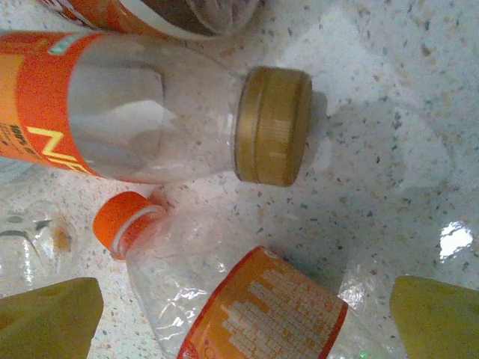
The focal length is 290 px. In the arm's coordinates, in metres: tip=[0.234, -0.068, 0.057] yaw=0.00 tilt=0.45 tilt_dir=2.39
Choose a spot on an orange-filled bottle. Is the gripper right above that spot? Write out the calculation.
Orange-filled bottle: pixel (183, 19)
Where the gripper would land: (257, 272)
Gap right in the picture ≈ -0.018 m
Gap up in the picture ≈ 0.084 m
Picture right, in the arm's axes = (cos(yaw), sin(yaw)) = (cos(0.00), sin(0.00)) = (1.000, 0.000)
Picture up, in the arm's axes = (-sin(yaw), cos(yaw)) = (0.000, 1.000)
Move = gap right · picture right + gap up · picture up = -0.018 · (1.000, 0.000) + 0.084 · (0.000, 1.000) = (-0.018, 0.084) m
Goal = tip + move = (0.234, -0.068) + (-0.018, 0.084) = (0.216, 0.016) m
Length of the move = √((-0.018)² + 0.084²) = 0.086 m
Lined up (within 0.02 m)? 0.086 ≥ 0.02, so no
